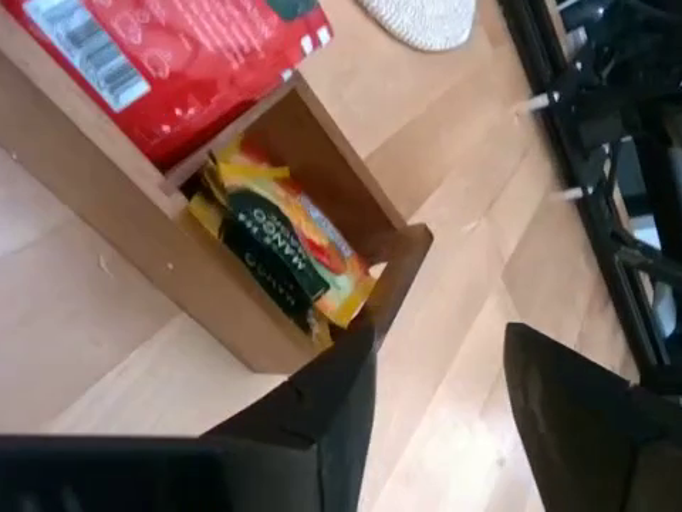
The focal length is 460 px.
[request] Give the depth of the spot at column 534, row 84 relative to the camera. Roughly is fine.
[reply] It's 450 millimetres away.
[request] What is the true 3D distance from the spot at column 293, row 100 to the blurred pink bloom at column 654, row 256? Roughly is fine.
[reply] I can't see the blurred pink bloom here.
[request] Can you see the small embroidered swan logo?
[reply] no
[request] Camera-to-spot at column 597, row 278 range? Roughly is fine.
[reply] Somewhere near 512 millimetres.
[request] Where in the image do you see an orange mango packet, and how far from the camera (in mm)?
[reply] column 289, row 248, 148 millimetres
